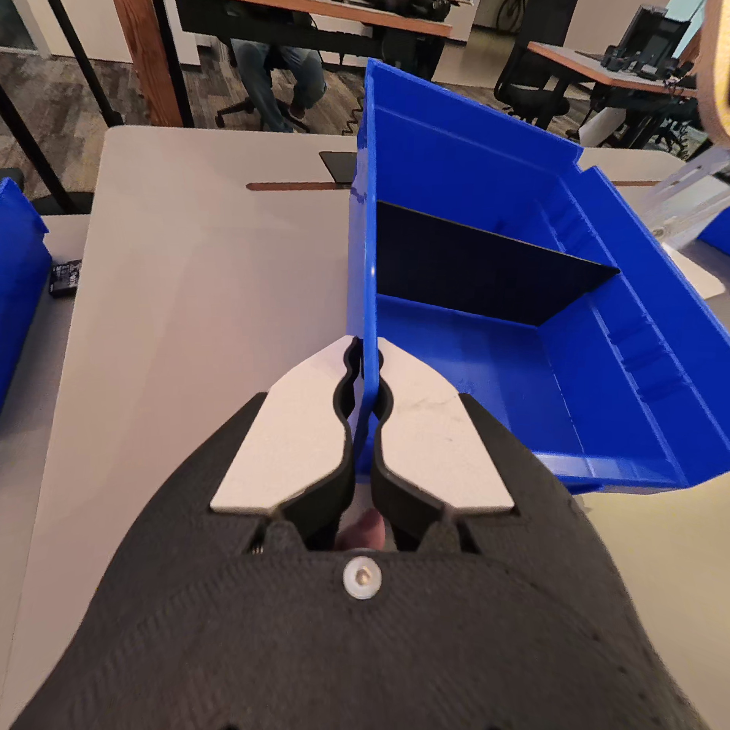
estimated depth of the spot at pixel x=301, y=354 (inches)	10
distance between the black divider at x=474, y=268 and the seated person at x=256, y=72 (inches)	90
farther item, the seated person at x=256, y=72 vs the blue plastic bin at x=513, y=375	seated person
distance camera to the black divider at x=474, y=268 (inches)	9
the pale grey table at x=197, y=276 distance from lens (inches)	11
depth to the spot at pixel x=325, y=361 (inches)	4
